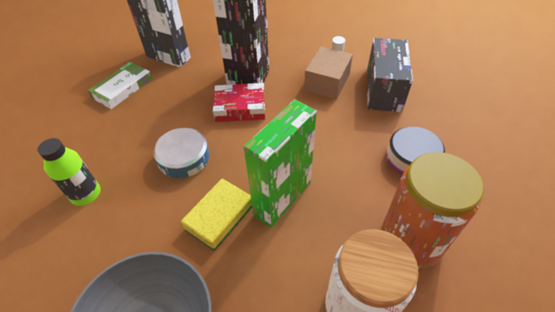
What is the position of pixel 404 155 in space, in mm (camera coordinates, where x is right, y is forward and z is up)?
(195, 567, 0)

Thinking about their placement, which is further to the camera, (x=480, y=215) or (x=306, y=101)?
(x=306, y=101)

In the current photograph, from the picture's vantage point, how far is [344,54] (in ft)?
2.327

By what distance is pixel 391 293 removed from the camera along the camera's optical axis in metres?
0.341

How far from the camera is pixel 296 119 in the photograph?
1.468ft

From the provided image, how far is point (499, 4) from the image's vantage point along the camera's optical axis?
905mm

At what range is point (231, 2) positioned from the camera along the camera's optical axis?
58.5cm

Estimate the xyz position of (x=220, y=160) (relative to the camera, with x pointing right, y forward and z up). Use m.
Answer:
(-0.094, 0.613, -0.008)

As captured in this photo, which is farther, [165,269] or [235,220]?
[235,220]

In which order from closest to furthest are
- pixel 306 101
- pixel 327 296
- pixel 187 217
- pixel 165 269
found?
pixel 327 296, pixel 165 269, pixel 187 217, pixel 306 101

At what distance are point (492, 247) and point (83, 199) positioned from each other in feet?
1.939

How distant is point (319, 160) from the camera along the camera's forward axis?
60.9cm

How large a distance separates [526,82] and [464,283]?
46.4 centimetres

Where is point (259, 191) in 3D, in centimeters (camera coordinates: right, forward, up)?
(-2.3, 47.5, -4.6)

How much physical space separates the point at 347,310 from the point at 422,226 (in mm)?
124

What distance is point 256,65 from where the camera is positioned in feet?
2.196

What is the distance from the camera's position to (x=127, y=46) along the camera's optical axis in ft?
2.711

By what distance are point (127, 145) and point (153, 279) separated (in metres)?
0.264

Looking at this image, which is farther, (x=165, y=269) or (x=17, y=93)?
(x=17, y=93)

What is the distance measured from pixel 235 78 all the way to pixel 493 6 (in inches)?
26.50

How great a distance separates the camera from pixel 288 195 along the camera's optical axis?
0.526 metres

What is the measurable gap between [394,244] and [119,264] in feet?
1.066

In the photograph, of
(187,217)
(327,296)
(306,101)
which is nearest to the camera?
(327,296)
